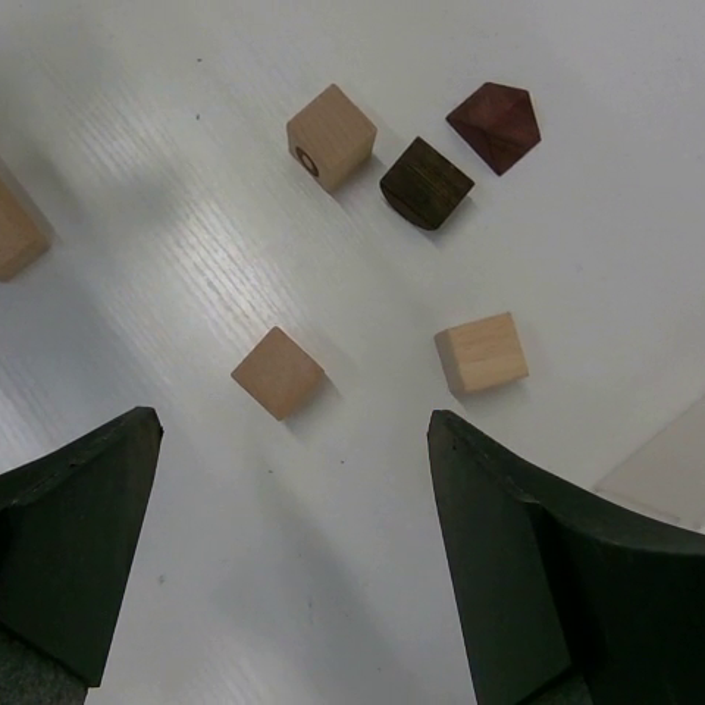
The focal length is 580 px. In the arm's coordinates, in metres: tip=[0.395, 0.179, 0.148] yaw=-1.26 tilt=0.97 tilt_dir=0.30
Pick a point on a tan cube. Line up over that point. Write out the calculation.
Tan cube: pixel (278, 372)
Going straight down, the gripper lands at: (301, 414)
Offset right in the picture ≈ -0.010 m
Offset up in the picture ≈ 0.019 m
Picture right, in the arm's axes = (cos(yaw), sin(yaw)) = (cos(-1.26), sin(-1.26)) = (0.306, -0.952)
Picture up, in the arm's axes = (-sin(yaw), cos(yaw)) = (0.952, 0.306)
Move = offset right × picture right + offset up × picture up = -0.010 × (0.306, -0.952) + 0.019 × (0.952, 0.306) = (0.015, 0.015) m
Target = tip + move = (0.395, 0.179) + (0.015, 0.015) = (0.410, 0.194) m
Distance to move = √(0.015² + 0.015²) = 0.021 m
Lined up before the move (within 0.02 m)? 0.021 ≥ 0.02, so no
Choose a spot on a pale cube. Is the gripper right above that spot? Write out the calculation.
Pale cube: pixel (481, 354)
Going straight down, the gripper lands at: (301, 414)
Offset right in the picture ≈ 0.078 m
Offset up in the picture ≈ 0.026 m
Picture right, in the arm's axes = (cos(yaw), sin(yaw)) = (cos(-1.26), sin(-1.26)) = (0.306, -0.952)
Picture up, in the arm's axes = (-sin(yaw), cos(yaw)) = (0.952, 0.306)
Move = offset right × picture right + offset up × picture up = 0.078 × (0.306, -0.952) + 0.026 × (0.952, 0.306) = (0.049, -0.066) m
Target = tip + move = (0.395, 0.179) + (0.049, -0.066) = (0.444, 0.113) m
Distance to move = √(0.049² + (-0.066)²) = 0.082 m
Lined up (within 0.02 m)? 0.082 ≥ 0.02, so no
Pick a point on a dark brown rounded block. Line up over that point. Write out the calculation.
Dark brown rounded block: pixel (426, 182)
Going straight down, the gripper lands at: (301, 414)
Offset right in the picture ≈ 0.058 m
Offset up in the picture ≈ 0.108 m
Picture right, in the arm's axes = (cos(yaw), sin(yaw)) = (cos(-1.26), sin(-1.26)) = (0.306, -0.952)
Picture up, in the arm's axes = (-sin(yaw), cos(yaw)) = (0.952, 0.306)
Move = offset right × picture right + offset up × picture up = 0.058 × (0.306, -0.952) + 0.108 × (0.952, 0.306) = (0.121, -0.022) m
Target = tip + move = (0.395, 0.179) + (0.121, -0.022) = (0.516, 0.157) m
Distance to move = √(0.121² + (-0.022)²) = 0.123 m
Lined up before the move (within 0.02 m)? 0.123 ≥ 0.02, so no
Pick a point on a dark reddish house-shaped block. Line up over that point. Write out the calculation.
Dark reddish house-shaped block: pixel (495, 128)
Going straight down, the gripper lands at: (301, 414)
Offset right in the picture ≈ 0.092 m
Offset up in the picture ≈ 0.136 m
Picture right, in the arm's axes = (cos(yaw), sin(yaw)) = (cos(-1.26), sin(-1.26)) = (0.306, -0.952)
Picture up, in the arm's axes = (-sin(yaw), cos(yaw)) = (0.952, 0.306)
Move = offset right × picture right + offset up × picture up = 0.092 × (0.306, -0.952) + 0.136 × (0.952, 0.306) = (0.158, -0.046) m
Target = tip + move = (0.395, 0.179) + (0.158, -0.046) = (0.553, 0.133) m
Distance to move = √(0.158² + (-0.046)²) = 0.165 m
Lined up before the move (within 0.02 m)? 0.165 ≥ 0.02, so no
